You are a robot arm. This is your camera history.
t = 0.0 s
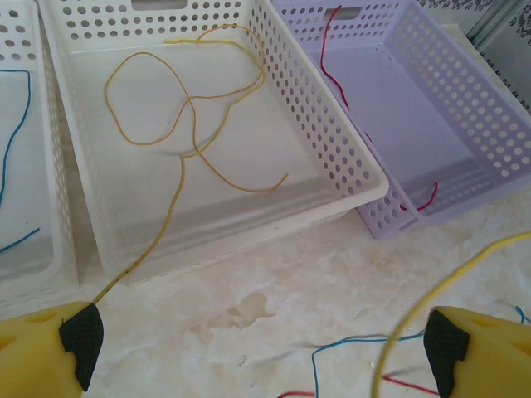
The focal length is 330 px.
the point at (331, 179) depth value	37.6 cm.
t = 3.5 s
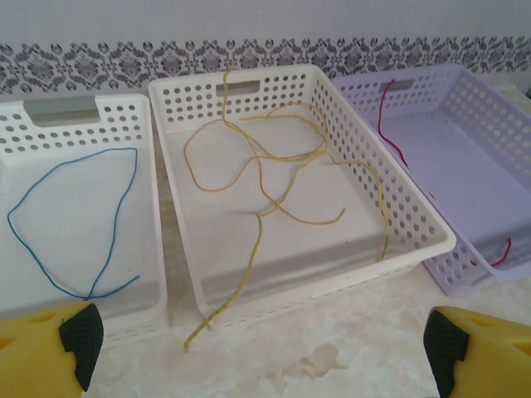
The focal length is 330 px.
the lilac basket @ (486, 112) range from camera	51.6 cm.
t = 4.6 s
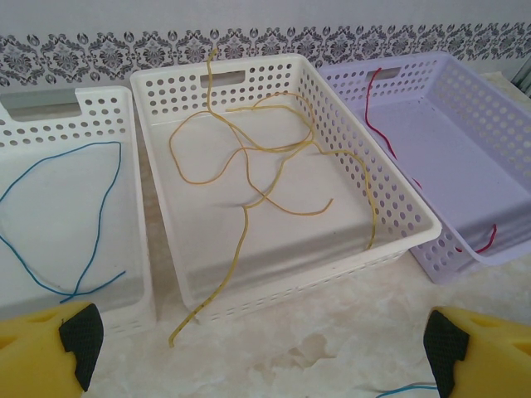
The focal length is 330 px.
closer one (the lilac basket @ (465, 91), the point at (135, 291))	The point at (135, 291).
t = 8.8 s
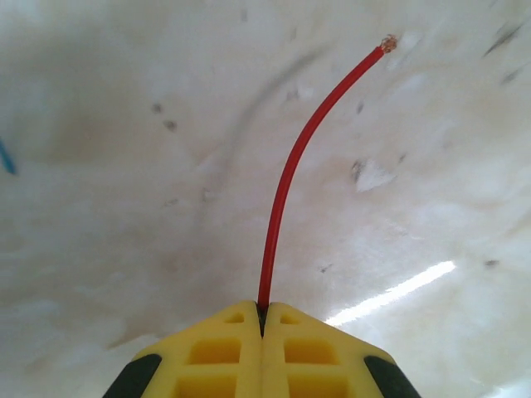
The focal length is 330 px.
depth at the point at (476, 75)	13.1 cm.
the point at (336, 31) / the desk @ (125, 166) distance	10.0 cm.
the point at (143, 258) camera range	12.9 cm.
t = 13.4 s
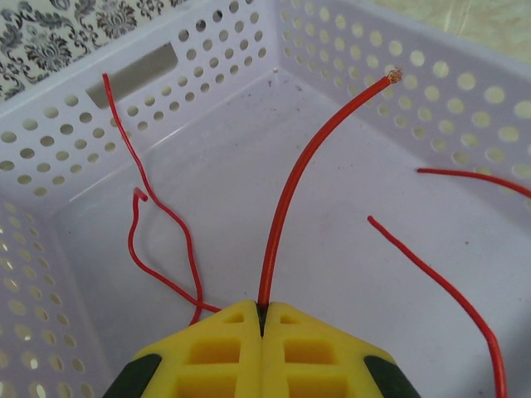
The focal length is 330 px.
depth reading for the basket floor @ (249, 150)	24.9 cm.
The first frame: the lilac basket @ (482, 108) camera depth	45.2 cm.
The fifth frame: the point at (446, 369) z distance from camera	15.4 cm.
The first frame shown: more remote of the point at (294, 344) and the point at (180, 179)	The point at (180, 179).
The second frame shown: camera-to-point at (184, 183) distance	43.3 cm.
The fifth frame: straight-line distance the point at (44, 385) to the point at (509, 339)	21.5 cm.
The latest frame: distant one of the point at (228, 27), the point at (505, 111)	The point at (228, 27).
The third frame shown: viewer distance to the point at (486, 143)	51.0 cm.
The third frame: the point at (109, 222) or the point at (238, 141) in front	The point at (109, 222).
